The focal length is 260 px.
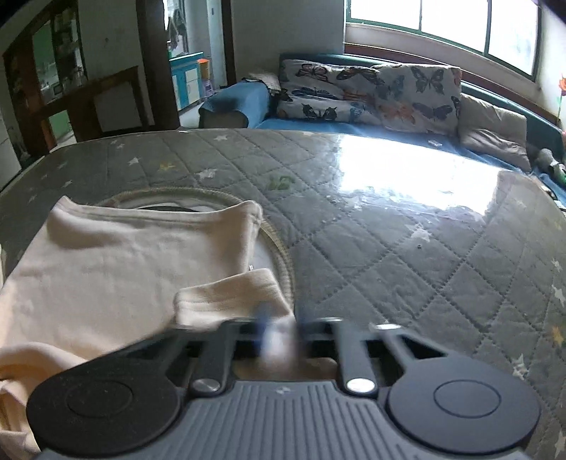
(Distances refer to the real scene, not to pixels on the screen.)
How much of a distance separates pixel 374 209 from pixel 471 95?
5.673ft

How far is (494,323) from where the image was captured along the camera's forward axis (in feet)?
0.49

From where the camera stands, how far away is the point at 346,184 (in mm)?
282

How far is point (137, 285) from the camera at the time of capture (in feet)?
0.61

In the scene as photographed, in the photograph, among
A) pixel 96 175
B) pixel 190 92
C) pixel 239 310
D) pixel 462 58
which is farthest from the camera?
pixel 190 92

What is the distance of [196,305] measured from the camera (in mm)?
161

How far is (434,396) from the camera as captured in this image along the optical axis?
0.147ft

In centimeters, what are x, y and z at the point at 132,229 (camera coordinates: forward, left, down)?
(23.5, 15.0, -1.6)

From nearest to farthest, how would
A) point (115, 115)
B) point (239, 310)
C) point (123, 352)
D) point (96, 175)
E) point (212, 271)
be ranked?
point (123, 352), point (239, 310), point (212, 271), point (96, 175), point (115, 115)

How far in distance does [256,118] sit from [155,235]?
1128 mm

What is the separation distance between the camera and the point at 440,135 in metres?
1.24

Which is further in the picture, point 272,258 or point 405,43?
point 405,43

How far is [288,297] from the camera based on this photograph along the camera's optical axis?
7.16 inches

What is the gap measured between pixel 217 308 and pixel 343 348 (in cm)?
10.6

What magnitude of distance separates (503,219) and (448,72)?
1491mm

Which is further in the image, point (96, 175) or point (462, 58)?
point (462, 58)

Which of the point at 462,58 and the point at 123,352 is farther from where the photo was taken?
the point at 462,58

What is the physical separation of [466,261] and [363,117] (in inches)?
51.63

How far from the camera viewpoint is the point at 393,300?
0.17 meters

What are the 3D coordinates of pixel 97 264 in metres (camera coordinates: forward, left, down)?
(0.202, 0.172, 0.017)

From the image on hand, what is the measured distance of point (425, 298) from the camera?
0.17 metres

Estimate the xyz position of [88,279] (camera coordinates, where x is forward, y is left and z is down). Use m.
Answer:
(0.190, 0.175, 0.030)

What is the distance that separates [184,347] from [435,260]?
20.7cm
